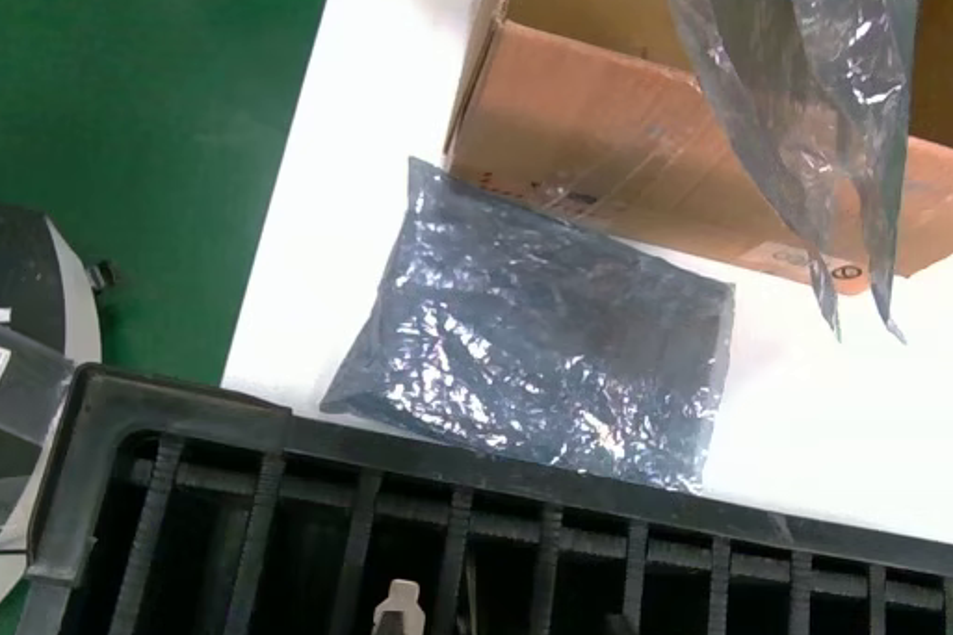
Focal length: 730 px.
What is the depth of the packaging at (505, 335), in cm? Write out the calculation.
Actual size ≈ 22.1 cm
Opposite edges: (380, 289), (716, 413)
Size in pixels = √((716 − 380)² + (413 − 289)²) = 358 px
Depth = focal length × actual size / size in pixels = 730 × 22.1 / 358 = 45.1 cm
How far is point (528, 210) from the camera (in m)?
0.468
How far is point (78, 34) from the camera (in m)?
1.191
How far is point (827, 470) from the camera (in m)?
0.480
